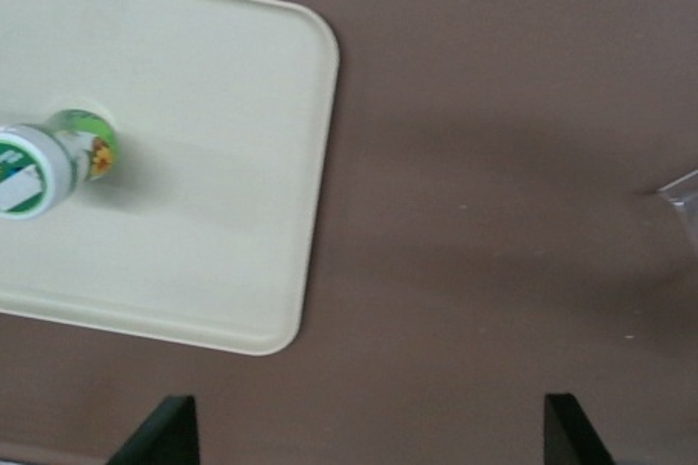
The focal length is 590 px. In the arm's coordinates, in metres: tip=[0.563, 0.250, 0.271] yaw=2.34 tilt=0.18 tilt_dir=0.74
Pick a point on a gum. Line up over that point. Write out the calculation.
Gum: pixel (28, 168)
Where the gripper would land: (400, 151)
Gap right in the image ≈ -0.213 m
Gap up in the image ≈ 0.014 m (measured in the arm's xy plane; from this camera angle, the point appears below the landing spot)
Image right, in the arm's axes = (cos(yaw), sin(yaw)) = (cos(2.34), sin(2.34)) = (-0.696, 0.718)
Image up, in the arm's axes = (-sin(yaw), cos(yaw)) = (-0.718, -0.696)
Move = gap right × image right + gap up × image up = -0.213 × (-0.696, 0.718) + 0.014 × (-0.718, -0.696) = (0.138, -0.163) m
Target = tip + move = (0.563, 0.250) + (0.138, -0.163) = (0.701, 0.087) m
Distance to move = √(0.138² + (-0.163)²) = 0.214 m
Lined up to begin with (within 0.02 m)? 0.214 ≥ 0.02, so no
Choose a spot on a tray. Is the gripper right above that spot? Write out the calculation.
Tray: pixel (204, 118)
Where the gripper would land: (400, 151)
Gap right in the image ≈ -0.137 m
Gap up in the image ≈ 0.025 m
Image right, in the arm's axes = (cos(yaw), sin(yaw)) = (cos(2.34), sin(2.34)) = (-0.696, 0.718)
Image up, in the arm's axes = (-sin(yaw), cos(yaw)) = (-0.718, -0.696)
Move = gap right × image right + gap up × image up = -0.137 × (-0.696, 0.718) + 0.025 × (-0.718, -0.696) = (0.077, -0.116) m
Target = tip + move = (0.563, 0.250) + (0.077, -0.116) = (0.640, 0.134) m
Distance to move = √(0.077² + (-0.116)²) = 0.139 m
Lined up (within 0.02 m)? 0.139 ≥ 0.02, so no
